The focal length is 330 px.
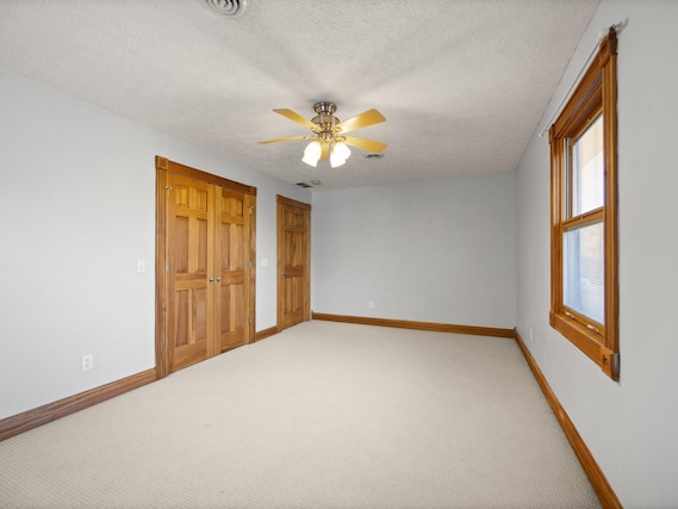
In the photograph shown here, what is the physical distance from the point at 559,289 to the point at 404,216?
10.4ft

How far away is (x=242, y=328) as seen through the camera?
14.4ft

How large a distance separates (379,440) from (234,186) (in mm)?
3347

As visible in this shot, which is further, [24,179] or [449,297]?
[449,297]

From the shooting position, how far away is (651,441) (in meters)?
1.20

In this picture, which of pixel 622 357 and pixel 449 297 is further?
pixel 449 297

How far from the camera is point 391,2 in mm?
1593

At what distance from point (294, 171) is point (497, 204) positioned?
3050 millimetres

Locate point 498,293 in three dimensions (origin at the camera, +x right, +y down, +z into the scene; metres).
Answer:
(2.39, 0.59, 4.94)

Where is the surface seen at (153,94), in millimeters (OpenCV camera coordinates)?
(-1435, -1233, 2495)

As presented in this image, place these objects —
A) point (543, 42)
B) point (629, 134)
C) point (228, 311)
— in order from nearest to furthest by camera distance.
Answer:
point (629, 134) → point (543, 42) → point (228, 311)

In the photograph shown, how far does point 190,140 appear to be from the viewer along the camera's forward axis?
11.4 feet

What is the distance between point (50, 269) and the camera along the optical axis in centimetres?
238

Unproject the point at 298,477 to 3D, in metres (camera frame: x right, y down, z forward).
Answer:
(-0.22, 1.20, 1.76)

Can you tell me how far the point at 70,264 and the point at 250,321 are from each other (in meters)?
2.34

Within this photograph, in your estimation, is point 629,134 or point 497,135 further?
point 497,135

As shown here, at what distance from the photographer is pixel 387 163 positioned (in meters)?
4.36

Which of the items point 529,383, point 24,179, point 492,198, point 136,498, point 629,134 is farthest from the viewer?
point 492,198

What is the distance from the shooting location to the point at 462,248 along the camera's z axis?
5.13m

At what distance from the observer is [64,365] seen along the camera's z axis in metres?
2.47

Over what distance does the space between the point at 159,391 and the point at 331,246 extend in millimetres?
3730

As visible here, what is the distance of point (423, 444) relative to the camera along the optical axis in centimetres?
208

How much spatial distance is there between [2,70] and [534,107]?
3.91 m
